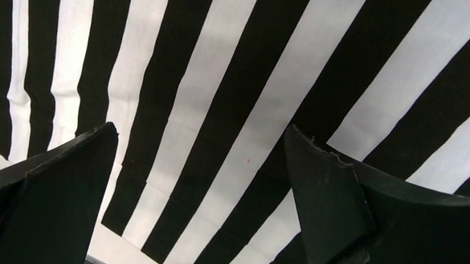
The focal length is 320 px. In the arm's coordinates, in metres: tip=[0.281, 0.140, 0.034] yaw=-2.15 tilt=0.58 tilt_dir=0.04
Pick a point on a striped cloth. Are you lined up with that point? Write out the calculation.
Striped cloth: pixel (202, 25)
Going straight down, the gripper lands at: (216, 113)
Offset right in the picture ≈ -0.007 m
Offset up in the picture ≈ 0.047 m
Picture right, in the arm's axes = (cos(yaw), sin(yaw)) = (cos(-2.15), sin(-2.15)) = (-0.547, -0.837)
Picture up, in the arm's axes = (-sin(yaw), cos(yaw)) = (0.837, -0.547)
Move = offset right × picture right + offset up × picture up = -0.007 × (-0.547, -0.837) + 0.047 × (0.837, -0.547) = (0.043, -0.020) m
Goal = tip + move = (0.281, 0.140) + (0.043, -0.020) = (0.324, 0.120) m
Distance to move = √(0.043² + (-0.020)²) = 0.047 m
Lined up (within 0.02 m)? 0.047 ≥ 0.02, so no
